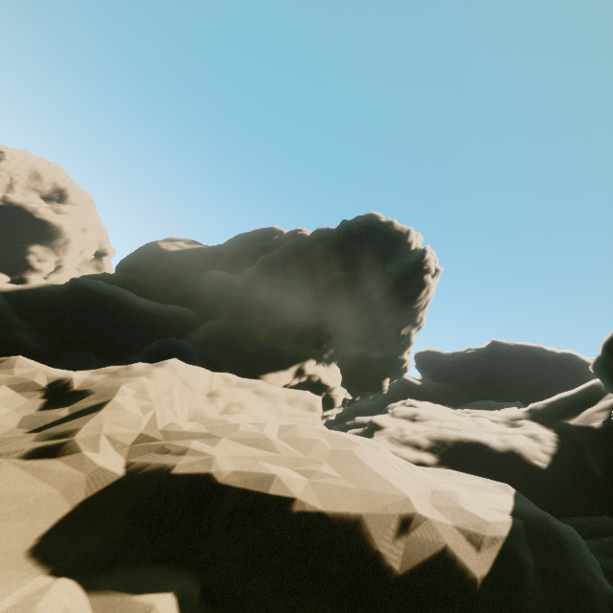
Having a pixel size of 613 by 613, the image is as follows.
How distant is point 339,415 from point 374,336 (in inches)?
1092

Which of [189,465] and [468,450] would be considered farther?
[468,450]

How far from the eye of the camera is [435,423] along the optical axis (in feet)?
90.5

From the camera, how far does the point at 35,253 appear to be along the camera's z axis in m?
75.3

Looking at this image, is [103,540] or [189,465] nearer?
[103,540]

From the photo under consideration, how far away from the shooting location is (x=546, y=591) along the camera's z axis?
10.6ft

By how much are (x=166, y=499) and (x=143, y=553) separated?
1.55 feet

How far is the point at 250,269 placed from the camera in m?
34.9

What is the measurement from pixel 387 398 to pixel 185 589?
52.2m

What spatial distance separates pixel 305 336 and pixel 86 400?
22490 mm

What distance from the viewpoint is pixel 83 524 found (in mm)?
3176

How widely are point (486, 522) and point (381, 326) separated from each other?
3456 cm

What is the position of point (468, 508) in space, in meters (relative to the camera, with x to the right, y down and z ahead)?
(1.99, 2.47, 3.75)

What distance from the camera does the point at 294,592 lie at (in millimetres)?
2895

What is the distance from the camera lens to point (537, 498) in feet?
66.1

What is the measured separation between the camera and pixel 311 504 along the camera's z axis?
3377 mm

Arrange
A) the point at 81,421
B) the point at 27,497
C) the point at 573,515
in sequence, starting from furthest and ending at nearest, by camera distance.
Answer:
the point at 573,515 > the point at 81,421 > the point at 27,497

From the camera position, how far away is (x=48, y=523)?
3.12 metres

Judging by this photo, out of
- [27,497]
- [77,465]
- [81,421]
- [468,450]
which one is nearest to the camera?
[27,497]

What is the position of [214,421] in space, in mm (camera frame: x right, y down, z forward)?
(-1521, 1899, 5043)

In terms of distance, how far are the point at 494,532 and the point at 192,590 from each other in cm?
321

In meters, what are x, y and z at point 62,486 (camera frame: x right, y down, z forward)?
(-2.77, 2.04, 3.49)

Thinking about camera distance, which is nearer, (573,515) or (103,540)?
(103,540)
